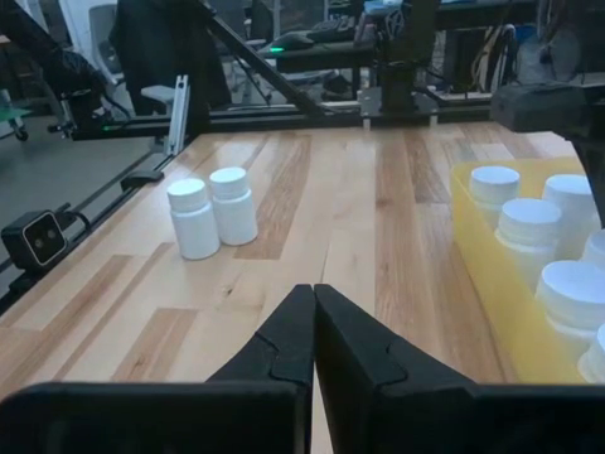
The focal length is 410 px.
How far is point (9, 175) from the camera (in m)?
3.06
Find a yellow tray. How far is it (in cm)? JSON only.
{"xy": [526, 334], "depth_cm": 22.2}
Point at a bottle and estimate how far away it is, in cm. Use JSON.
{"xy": [192, 208], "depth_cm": 37.3}
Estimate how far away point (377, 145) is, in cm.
61.9
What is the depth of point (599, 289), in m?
0.20
